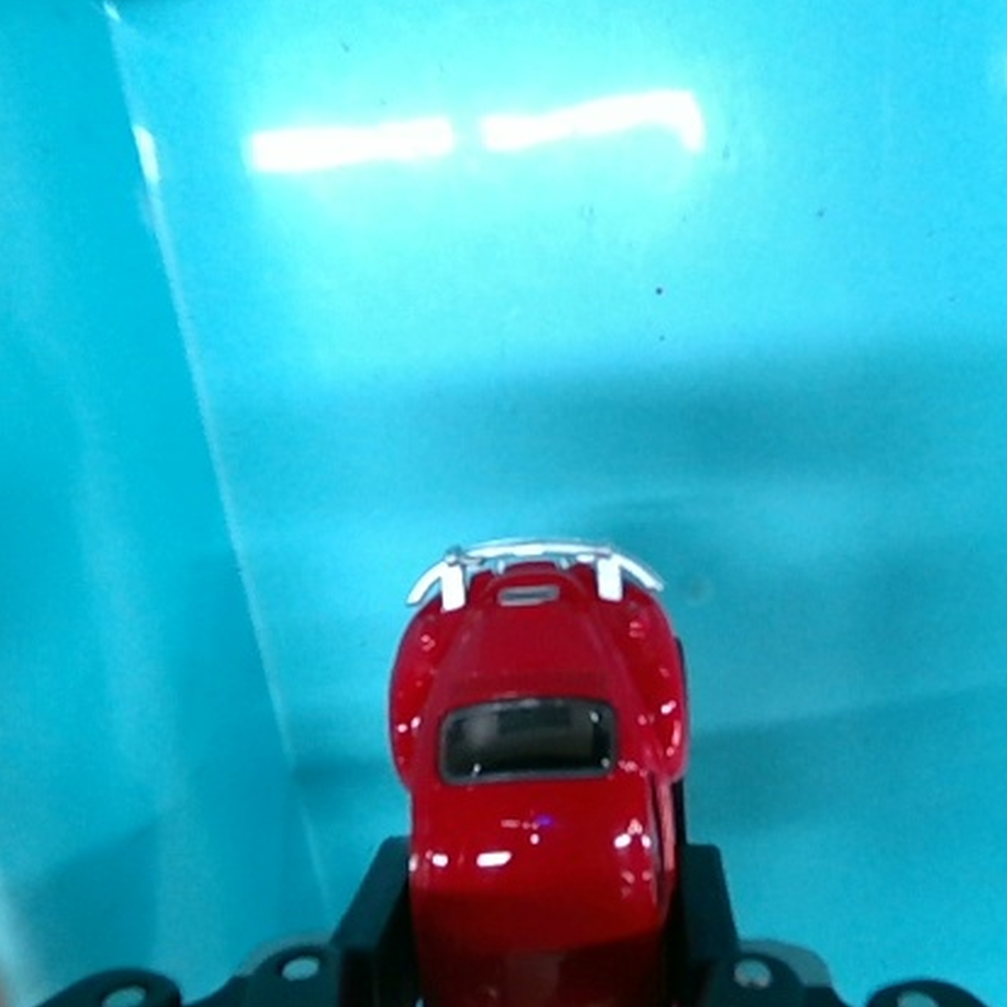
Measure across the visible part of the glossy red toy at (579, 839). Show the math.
Physical span ≈ 3.7 cm
Edges: (412, 839), (674, 839)
Span in the image = 674 - 412 = 262 px
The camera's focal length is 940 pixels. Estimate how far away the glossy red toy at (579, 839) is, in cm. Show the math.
Depth = focal length × physical span / span in the image = 940 × 3.7 / 262 = 13.3 cm
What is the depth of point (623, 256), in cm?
21.5
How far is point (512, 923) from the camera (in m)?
0.124
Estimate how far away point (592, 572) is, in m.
0.163
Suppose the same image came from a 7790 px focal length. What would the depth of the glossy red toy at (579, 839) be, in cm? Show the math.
Depth = focal length × physical span / span in the image = 7790 × 3.7 / 262 = 110.0 cm
